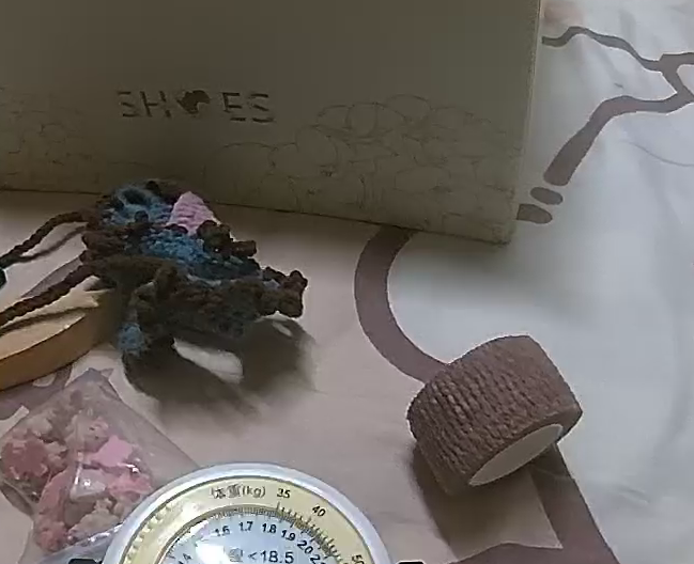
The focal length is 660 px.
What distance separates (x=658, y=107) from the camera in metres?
0.327

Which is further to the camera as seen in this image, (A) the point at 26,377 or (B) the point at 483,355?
(A) the point at 26,377

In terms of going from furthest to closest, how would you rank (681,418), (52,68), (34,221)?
(34,221) → (52,68) → (681,418)

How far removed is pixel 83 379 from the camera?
186mm

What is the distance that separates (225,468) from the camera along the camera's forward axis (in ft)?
0.372

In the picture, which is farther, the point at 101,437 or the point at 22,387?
the point at 22,387

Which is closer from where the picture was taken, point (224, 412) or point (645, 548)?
point (645, 548)

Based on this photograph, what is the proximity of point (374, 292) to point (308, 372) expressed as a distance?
0.139ft

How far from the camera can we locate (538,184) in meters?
0.280

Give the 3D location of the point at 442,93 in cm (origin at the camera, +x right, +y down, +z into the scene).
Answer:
(3.3, -6.4, 21.5)

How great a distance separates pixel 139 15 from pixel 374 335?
0.140 metres

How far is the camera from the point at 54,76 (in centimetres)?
24.4

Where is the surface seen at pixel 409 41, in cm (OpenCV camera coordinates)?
(2.2, -7.8, 20.3)

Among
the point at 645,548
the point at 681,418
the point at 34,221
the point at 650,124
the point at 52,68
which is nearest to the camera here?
the point at 645,548

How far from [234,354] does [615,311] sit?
0.136 m

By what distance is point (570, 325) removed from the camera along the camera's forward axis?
0.728ft

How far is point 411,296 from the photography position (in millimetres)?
233

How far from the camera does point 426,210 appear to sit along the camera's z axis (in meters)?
0.254

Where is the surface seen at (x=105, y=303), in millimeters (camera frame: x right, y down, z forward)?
(-83, 6, 217)

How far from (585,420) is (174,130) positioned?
7.27 inches

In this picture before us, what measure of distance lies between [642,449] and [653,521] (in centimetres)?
2.4

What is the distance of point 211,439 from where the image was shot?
0.629 ft

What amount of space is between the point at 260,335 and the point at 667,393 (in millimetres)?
139
